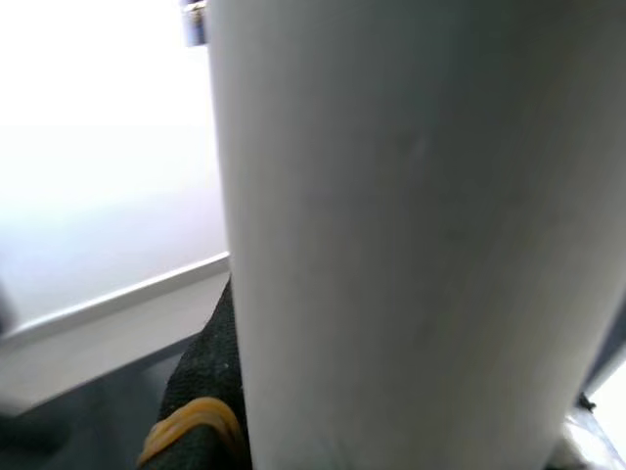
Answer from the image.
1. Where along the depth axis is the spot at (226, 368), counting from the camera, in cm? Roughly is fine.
about 7 centimeters
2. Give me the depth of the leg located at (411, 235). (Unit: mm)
about 45 millimeters
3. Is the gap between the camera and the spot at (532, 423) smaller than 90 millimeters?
yes
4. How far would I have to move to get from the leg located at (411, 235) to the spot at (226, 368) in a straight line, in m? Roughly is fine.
about 0.04 meters
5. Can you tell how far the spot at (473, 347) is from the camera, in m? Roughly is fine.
about 0.05 meters
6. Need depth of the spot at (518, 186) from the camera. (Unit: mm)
about 42 millimeters
